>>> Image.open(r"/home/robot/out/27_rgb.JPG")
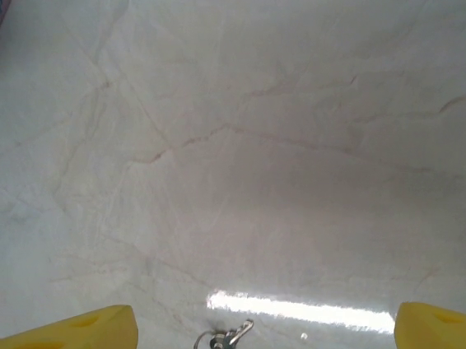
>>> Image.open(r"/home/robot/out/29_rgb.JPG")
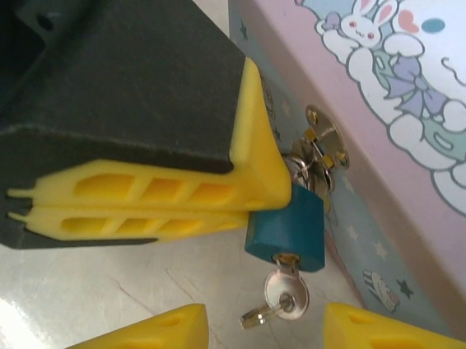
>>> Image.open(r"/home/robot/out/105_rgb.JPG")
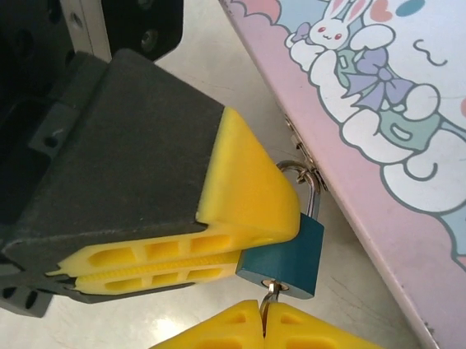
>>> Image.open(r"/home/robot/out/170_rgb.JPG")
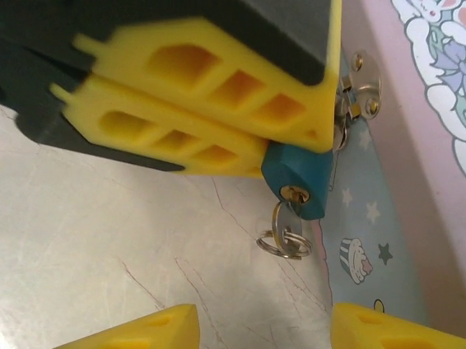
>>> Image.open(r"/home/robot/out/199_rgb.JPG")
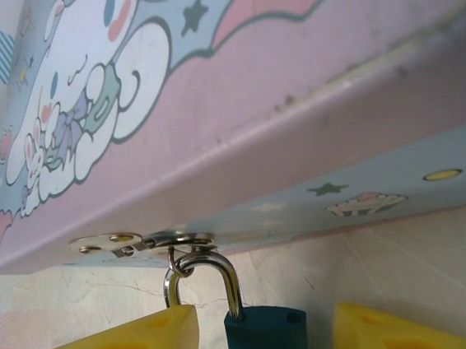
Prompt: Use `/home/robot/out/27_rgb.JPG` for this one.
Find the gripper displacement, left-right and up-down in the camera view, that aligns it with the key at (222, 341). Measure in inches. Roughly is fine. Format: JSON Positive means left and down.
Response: {"left_in": 1, "down_in": 3}

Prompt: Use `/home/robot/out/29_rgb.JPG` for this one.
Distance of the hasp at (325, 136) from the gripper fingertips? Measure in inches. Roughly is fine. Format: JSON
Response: {"answer_in": 2}

